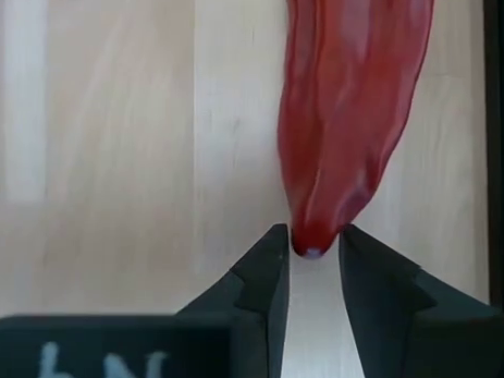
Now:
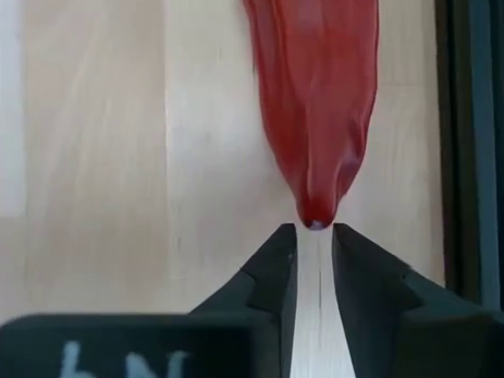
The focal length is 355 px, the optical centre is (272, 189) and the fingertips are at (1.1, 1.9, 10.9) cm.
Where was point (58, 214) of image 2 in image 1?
[77, 203]
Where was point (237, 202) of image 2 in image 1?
[267, 193]
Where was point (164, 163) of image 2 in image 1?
[191, 150]
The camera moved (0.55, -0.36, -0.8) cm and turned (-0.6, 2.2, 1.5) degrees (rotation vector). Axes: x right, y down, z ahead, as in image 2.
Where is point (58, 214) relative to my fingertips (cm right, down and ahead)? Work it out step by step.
Match in image 1: (77, 203)
Lens distortion: small
Without the rotation = (77, 203) rotated by (0.6, -2.2, -1.5) degrees = (59, 205)
Parallax in y = 205 − 214 = -9 px, too small to triangulate
Depth ≈ 11.6 cm
Right of the camera = (x − centre x) × depth / focal length = (58 − 272) × 11.6 / 355 = -7.0 cm
Down from the camera = (y − centre y) × depth / focal length = (214 − 189) × 11.6 / 355 = 0.8 cm
From the fingertips = (right, down, depth) − fingertips = (-7.0, 0.8, 11.6) − (1.1, 1.9, 10.9) = (-8.1, -1.1, 0.7) cm
Between the fingers? no
